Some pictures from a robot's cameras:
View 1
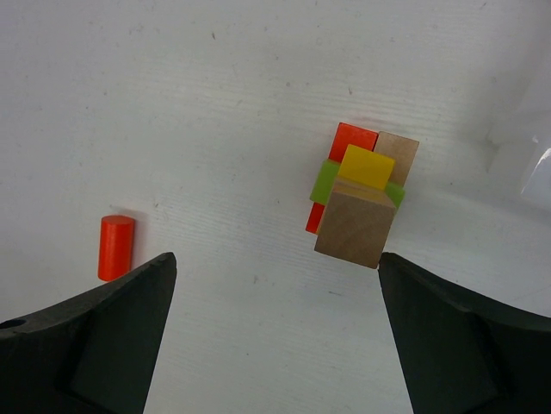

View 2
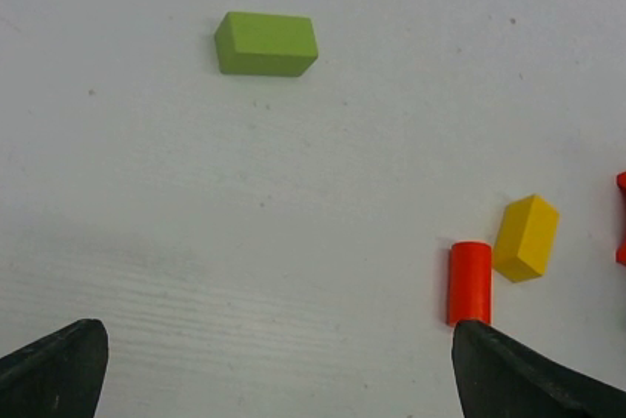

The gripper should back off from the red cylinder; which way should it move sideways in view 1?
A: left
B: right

B

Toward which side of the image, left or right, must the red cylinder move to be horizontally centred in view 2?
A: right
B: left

B

